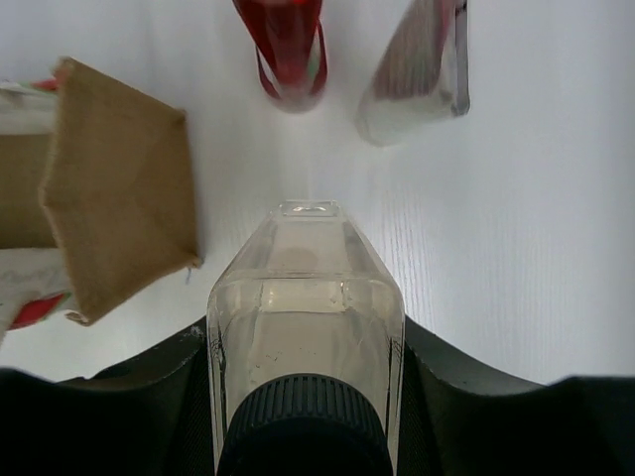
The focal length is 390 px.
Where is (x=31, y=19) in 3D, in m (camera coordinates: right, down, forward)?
(-0.244, -0.189, 0.328)

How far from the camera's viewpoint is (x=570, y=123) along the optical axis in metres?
0.335

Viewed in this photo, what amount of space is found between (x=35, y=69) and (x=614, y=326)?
564mm

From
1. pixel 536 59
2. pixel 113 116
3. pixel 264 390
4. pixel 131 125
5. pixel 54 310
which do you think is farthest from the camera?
pixel 536 59

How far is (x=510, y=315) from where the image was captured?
352mm

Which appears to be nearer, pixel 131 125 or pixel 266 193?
pixel 131 125

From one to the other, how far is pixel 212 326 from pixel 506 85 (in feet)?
1.110

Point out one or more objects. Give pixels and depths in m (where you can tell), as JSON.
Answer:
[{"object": "pale cream bottle", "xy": [303, 317]}, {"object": "bag", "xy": [124, 188], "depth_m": 0.241}, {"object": "flat pouch", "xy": [417, 71], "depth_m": 0.188}]

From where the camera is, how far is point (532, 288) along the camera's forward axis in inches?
13.76

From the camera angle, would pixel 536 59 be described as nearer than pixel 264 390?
No

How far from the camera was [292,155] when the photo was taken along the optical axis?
34.0 cm

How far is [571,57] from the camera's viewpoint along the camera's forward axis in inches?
13.00

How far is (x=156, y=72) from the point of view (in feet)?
1.092

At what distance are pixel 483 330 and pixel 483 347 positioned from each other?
0.052ft

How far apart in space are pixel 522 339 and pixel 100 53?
45.3 cm

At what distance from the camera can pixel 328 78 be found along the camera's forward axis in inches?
13.10

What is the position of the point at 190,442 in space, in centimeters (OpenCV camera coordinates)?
(-2.4, 3.8, 7.3)

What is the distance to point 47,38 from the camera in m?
0.329
